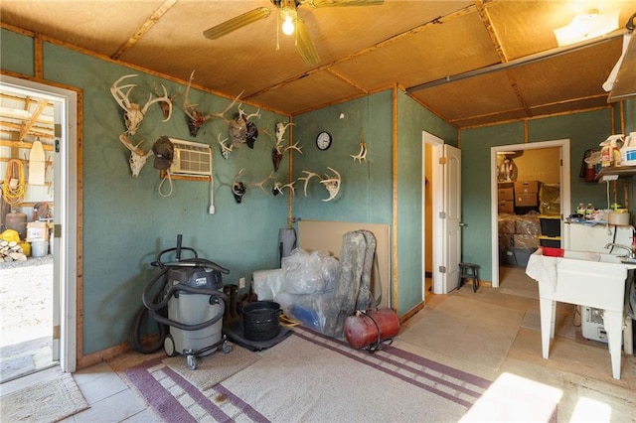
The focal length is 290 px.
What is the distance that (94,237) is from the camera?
8.04 ft

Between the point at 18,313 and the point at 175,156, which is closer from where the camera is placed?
the point at 175,156

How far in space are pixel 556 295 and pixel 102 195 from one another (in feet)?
12.9

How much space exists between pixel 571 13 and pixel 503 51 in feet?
1.70

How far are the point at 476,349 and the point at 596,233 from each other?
5.91ft

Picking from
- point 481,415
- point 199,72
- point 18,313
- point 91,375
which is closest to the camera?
point 481,415

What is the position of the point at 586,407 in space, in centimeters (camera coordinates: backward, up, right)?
(-187, -127, 174)

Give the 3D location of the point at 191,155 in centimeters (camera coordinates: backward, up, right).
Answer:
(-308, 60, -135)

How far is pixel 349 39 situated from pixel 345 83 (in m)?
0.88

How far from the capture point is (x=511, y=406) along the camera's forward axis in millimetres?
1888

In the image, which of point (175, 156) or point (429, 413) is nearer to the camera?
point (429, 413)

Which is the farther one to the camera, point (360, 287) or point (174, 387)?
point (360, 287)

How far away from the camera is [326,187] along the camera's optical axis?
12.4ft

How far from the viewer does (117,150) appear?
8.48ft

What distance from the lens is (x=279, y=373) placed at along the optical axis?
227 centimetres

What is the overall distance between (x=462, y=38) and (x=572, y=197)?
322 centimetres

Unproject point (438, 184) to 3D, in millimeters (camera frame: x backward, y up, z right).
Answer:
(-4324, 408, 1803)

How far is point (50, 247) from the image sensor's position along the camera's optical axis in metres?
7.20

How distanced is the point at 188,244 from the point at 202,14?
2109mm

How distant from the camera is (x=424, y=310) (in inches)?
145

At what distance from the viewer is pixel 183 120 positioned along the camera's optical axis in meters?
3.05

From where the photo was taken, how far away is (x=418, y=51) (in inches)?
97.8

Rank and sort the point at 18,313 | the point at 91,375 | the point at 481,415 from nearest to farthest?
the point at 481,415
the point at 91,375
the point at 18,313
